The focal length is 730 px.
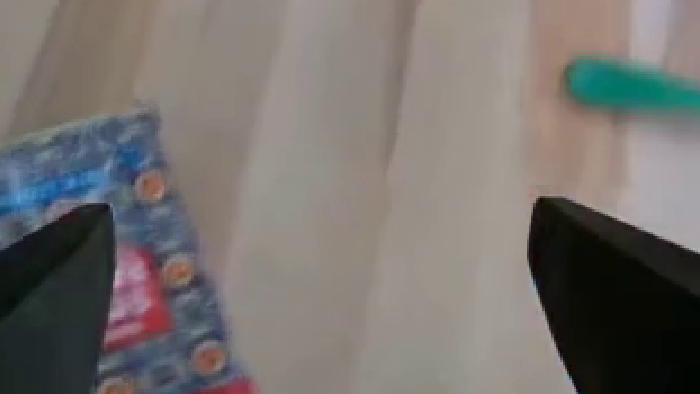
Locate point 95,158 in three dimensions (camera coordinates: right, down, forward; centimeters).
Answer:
(-6.5, -1.0, 18.1)

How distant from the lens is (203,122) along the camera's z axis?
24.1 centimetres

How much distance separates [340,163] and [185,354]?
9.5cm

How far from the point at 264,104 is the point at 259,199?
34 millimetres

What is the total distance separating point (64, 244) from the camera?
0.088m

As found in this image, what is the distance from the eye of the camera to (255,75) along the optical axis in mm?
250

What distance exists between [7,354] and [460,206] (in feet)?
0.654

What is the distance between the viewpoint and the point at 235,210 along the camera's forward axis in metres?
0.236

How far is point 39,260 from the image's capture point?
8.3 cm

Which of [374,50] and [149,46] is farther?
[374,50]

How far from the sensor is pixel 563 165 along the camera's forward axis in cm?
27.2

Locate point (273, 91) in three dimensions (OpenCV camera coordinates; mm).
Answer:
(-27, -37, 250)

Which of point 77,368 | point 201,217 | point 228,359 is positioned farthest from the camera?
point 201,217

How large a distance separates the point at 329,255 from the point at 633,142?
12.5 cm

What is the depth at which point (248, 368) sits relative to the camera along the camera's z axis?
0.223 metres

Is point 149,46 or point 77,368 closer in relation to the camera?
point 77,368

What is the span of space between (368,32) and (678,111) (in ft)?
0.396

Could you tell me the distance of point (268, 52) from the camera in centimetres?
25.4

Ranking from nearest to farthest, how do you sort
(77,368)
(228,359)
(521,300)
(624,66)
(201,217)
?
(77,368) < (228,359) < (201,217) < (521,300) < (624,66)

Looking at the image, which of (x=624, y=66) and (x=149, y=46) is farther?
(x=624, y=66)

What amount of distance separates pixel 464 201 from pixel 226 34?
101 millimetres

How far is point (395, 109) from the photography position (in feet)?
0.856

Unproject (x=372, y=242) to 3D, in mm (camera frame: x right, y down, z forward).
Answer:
(7, 14, 245)
